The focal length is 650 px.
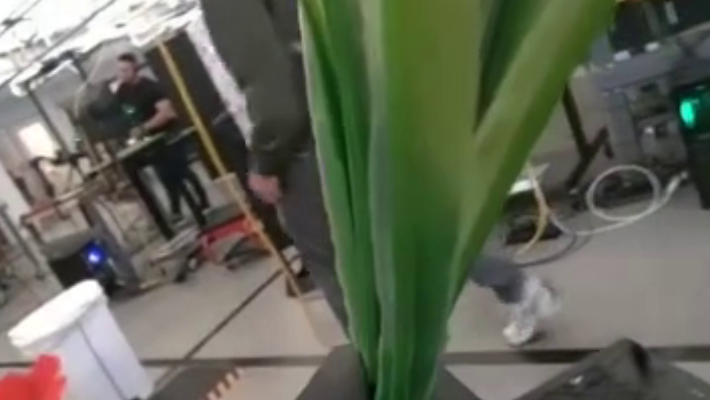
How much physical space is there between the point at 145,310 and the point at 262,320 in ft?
4.616

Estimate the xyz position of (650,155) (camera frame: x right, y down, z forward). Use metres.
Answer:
(1.254, -0.181, 2.867)

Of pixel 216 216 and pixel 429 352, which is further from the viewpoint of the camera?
pixel 216 216

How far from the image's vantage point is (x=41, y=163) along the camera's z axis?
4.828 metres

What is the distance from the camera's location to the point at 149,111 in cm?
435.9

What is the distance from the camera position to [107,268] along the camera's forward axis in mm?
4762

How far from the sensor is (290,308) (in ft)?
11.334

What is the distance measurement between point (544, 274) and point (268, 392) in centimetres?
122.9

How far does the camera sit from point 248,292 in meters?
3.934

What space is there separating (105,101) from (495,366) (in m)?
3.298

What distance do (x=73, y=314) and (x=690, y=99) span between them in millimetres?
2745

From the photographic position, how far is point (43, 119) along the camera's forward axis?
4.815 metres

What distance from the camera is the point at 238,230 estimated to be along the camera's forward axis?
473.5 cm

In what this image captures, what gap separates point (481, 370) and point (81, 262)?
3.551 m

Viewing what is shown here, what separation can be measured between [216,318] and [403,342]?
150.46 inches

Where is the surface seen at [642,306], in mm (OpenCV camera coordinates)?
(917, 344, 2104)

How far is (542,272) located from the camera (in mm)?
2598

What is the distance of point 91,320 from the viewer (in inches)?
119.06

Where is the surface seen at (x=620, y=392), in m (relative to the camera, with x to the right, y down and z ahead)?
(0.384, 0.281, 0.938)
